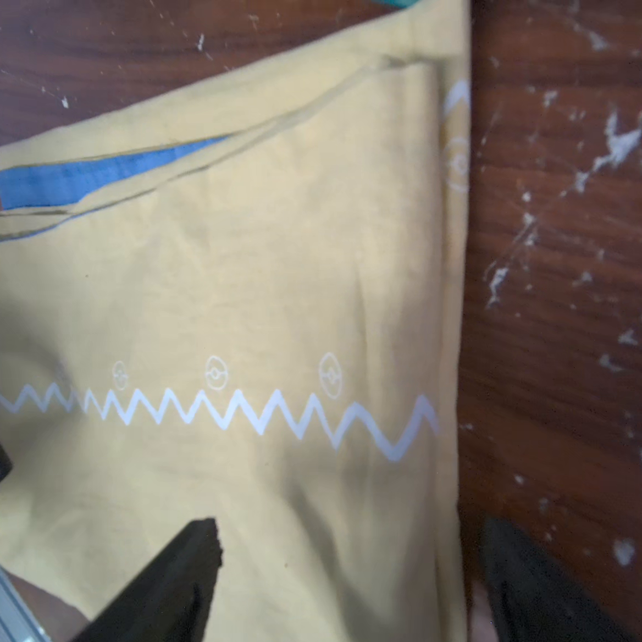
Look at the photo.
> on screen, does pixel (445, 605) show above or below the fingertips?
below
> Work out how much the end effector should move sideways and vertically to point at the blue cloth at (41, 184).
14.3 centimeters to the left, then 6.6 centimeters up
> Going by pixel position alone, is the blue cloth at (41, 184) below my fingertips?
no
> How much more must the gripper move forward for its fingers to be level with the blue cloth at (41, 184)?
roughly 13.1 centimeters
